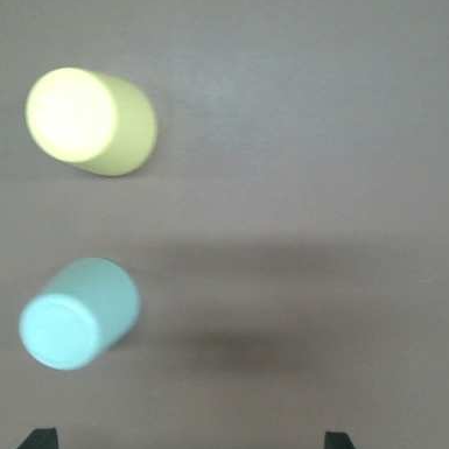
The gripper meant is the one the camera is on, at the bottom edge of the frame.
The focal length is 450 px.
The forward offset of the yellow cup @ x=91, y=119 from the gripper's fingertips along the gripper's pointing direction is 0.131 m.
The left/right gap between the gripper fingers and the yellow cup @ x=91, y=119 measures 0.070 m to the left.
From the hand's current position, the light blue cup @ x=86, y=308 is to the left.
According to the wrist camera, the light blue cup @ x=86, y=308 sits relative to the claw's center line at 0.021 m up.
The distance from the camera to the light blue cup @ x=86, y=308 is 0.314 m.
